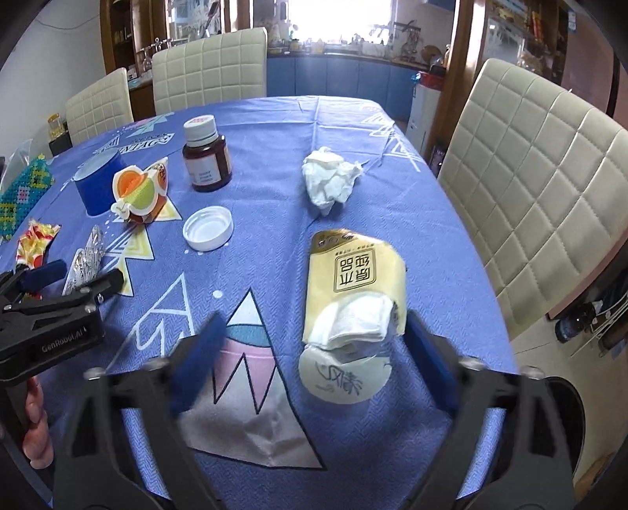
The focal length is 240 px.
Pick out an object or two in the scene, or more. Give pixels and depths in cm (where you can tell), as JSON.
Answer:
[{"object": "black bin", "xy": [565, 408]}, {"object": "yellow tissue pack", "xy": [353, 275], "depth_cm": 12.3}]

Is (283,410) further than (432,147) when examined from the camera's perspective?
No

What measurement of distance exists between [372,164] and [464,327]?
194 millimetres

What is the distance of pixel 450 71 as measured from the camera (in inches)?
45.82

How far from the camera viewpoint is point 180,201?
8.27 inches

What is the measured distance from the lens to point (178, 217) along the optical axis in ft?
0.64

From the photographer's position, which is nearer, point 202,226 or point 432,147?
point 202,226

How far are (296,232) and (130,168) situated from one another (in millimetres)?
184

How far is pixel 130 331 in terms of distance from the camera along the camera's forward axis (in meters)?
0.12

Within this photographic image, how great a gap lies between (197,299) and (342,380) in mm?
104

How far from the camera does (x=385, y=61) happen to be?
214.8 cm

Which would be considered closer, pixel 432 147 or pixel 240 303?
pixel 240 303

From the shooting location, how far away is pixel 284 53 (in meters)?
2.17

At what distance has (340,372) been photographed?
93 millimetres

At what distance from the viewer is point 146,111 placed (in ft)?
3.60

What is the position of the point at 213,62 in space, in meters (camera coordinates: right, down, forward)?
(-0.292, -0.556, 0.505)

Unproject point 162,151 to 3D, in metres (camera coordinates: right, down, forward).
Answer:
(-0.230, -0.154, 0.296)

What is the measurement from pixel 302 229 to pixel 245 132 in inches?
8.83
